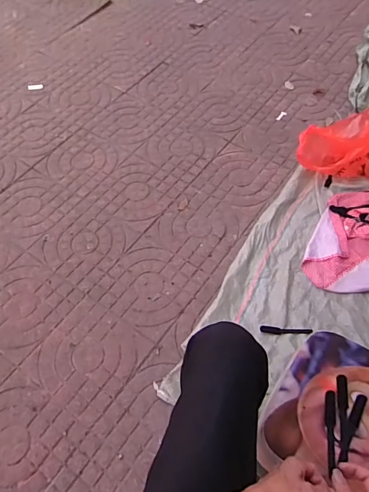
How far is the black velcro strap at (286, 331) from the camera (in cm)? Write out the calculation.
Edges: (259, 329), (311, 333)
Actual size ≈ 13.3 cm
Size in pixels = √((311 - 259)² + (333 - 329)²) = 52 px
Focal length ≈ 390 px
Distance from the camera = focal length · actual size / size in pixels = 390 · 13.3 / 52 = 99.8 cm
